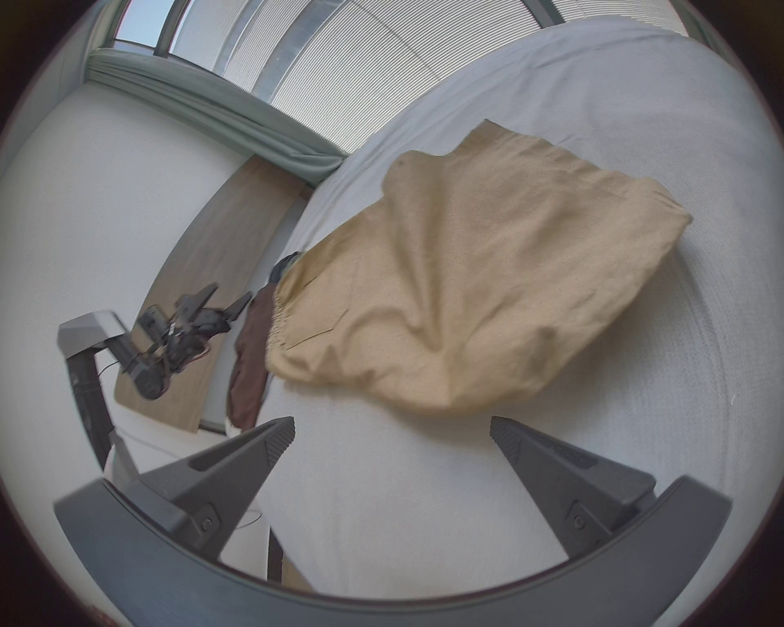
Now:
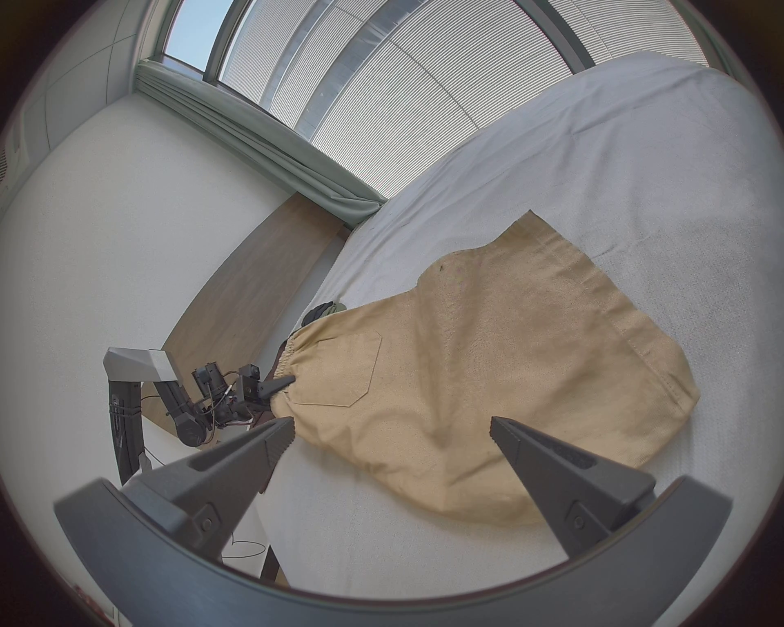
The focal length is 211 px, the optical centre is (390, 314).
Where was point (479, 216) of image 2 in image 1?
[441, 139]
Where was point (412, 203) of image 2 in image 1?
[375, 149]
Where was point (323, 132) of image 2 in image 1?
[280, 95]
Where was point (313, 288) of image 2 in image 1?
[278, 249]
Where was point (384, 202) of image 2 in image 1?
[346, 156]
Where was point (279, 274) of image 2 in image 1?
[243, 239]
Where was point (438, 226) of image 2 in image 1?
hidden
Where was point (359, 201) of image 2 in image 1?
[321, 157]
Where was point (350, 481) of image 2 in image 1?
[326, 408]
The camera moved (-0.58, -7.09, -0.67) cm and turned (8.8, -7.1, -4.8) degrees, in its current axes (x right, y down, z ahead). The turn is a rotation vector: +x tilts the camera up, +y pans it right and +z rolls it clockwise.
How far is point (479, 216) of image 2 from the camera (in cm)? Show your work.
In image 1: (441, 139)
Lens distortion: too large to triangulate
Depth by eye ≈ 32.0 cm
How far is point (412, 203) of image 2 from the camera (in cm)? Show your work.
In image 1: (375, 149)
Lens distortion: too large to triangulate
Depth by eye ≈ 70.4 cm
